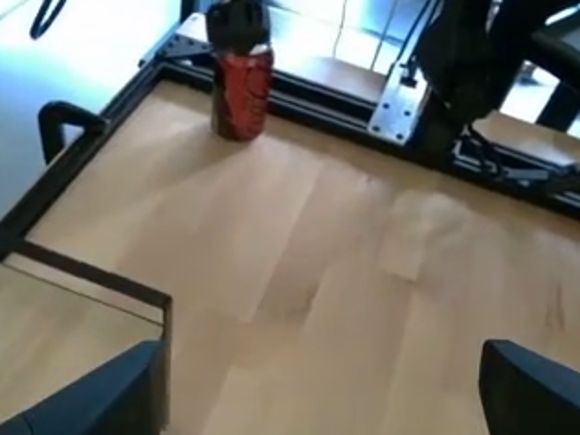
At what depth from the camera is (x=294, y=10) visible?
283.8 centimetres

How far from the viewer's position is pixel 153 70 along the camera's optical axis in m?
0.786

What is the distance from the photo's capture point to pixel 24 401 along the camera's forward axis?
31.8cm

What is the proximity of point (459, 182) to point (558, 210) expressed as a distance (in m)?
0.125

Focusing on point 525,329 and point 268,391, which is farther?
point 525,329

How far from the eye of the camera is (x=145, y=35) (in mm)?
2434

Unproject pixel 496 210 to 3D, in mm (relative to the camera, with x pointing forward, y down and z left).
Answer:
(737, -8, -250)

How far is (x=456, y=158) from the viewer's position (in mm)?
762

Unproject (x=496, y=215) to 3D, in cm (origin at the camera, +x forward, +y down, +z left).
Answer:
(72.9, -0.1, -24.8)

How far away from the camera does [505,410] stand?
9.4cm

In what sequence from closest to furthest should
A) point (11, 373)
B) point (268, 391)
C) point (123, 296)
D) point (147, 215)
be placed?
point (11, 373)
point (123, 296)
point (268, 391)
point (147, 215)

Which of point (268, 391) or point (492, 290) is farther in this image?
point (492, 290)

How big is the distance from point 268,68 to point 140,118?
17.7 cm

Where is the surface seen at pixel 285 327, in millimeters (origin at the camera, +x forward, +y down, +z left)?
(564, 106, 5)

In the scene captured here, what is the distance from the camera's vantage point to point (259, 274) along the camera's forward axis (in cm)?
60.1

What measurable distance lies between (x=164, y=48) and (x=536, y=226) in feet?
1.759

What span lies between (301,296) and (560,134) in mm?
488

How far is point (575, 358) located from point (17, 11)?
2.456 metres

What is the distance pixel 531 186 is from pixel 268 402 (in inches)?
17.34

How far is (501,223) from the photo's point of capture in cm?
72.3

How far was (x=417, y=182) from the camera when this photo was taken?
2.440ft

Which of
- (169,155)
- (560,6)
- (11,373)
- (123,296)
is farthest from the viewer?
(560,6)

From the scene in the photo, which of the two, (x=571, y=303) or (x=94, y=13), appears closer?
(x=571, y=303)
